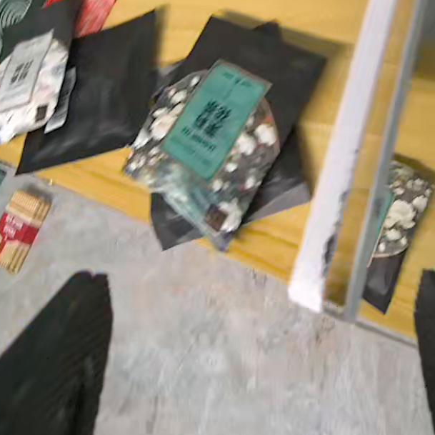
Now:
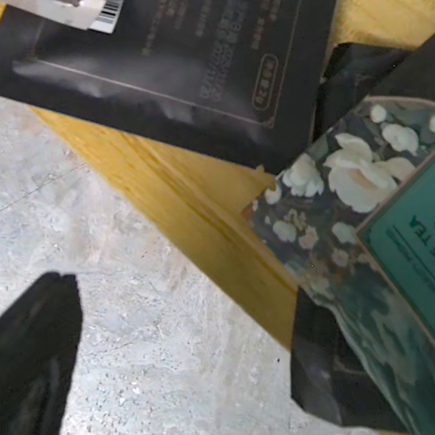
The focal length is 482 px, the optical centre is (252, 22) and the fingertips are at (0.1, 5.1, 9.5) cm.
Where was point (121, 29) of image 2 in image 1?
[67, 120]
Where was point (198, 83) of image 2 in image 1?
[97, 125]
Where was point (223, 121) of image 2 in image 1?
[110, 134]
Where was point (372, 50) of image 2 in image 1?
[171, 67]
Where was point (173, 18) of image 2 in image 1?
[85, 103]
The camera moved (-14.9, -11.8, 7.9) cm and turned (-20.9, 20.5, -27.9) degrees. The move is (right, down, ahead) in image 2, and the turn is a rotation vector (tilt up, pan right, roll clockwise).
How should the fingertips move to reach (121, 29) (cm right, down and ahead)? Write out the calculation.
Match in image 1: (67, 120)
Lens distortion: small
Without the rotation = (67, 120) rotated by (20.9, -20.5, 27.9) degrees = (-165, -229)
Disparity in x = -165 − 121 = -286 px
Pixels from centre = -165 − 252 = -417 px
Depth = (focal length × move right − pixels from centre × move ahead) / disparity = (482 × (-14.9) − (-417) × 7.9) / (-286) = (-7181.8 − (-3294.3)) / (-286) = -3887.5 / (-286) = 13.6 cm
Right of the camera = (x − centre x) × depth / focal length = (121 − 252) × 13.6 / 482 = -3.7 cm
Down from the camera = (y − centre y) × depth / focal length = (29 − 22) × 13.6 / 482 = 0.2 cm
Offset = (right, down, depth) − fingertips = (-3.7, 0.2, 13.6) − (0.1, 5.1, 9.5) = (-3.8, -4.9, 4.1) cm
Would closing now pinch that exact spot? no
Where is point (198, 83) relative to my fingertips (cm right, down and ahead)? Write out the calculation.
Match in image 1: (97, 125)
Lens distortion: small
Without the rotation = (97, 125) rotated by (20.9, -20.5, 27.9) degrees = (-122, -200)
Disparity in x = -122 − 198 = -320 px
Pixels from centre = -122 − 252 = -374 px
Depth = (focal length × move right − pixels from centre × move ahead) / disparity = (482 × (-14.9) − (-374) × 7.9) / (-320) = (-7181.8 − (-2954.6)) / (-320) = -4227.2 / (-320) = 13.2 cm
Right of the camera = (x − centre x) × depth / focal length = (198 − 252) × 13.2 / 482 = -1.5 cm
Down from the camera = (y − centre y) × depth / focal length = (83 − 22) × 13.2 / 482 = 1.7 cm
Offset = (right, down, depth) − fingertips = (-1.5, 1.7, 13.2) − (0.1, 5.1, 9.5) = (-1.6, -3.4, 3.7) cm
Would closing now pinch that exact spot? no
